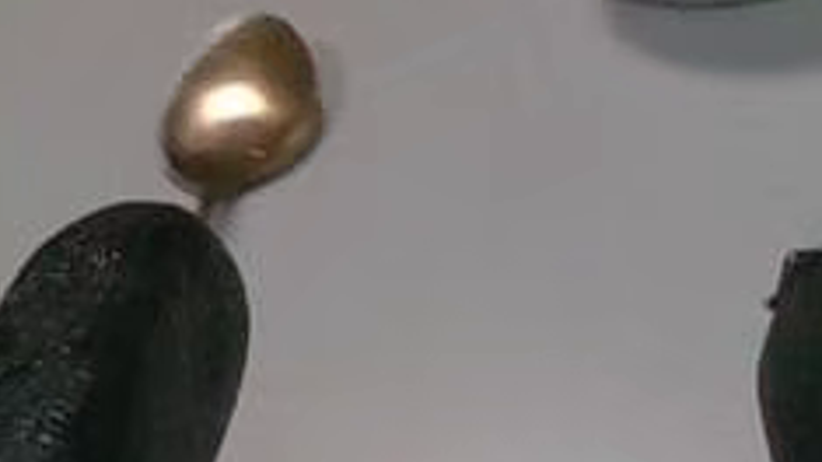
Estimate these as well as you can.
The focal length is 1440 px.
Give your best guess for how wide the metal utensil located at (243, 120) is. 43 mm.
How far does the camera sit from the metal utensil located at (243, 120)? 326 mm.
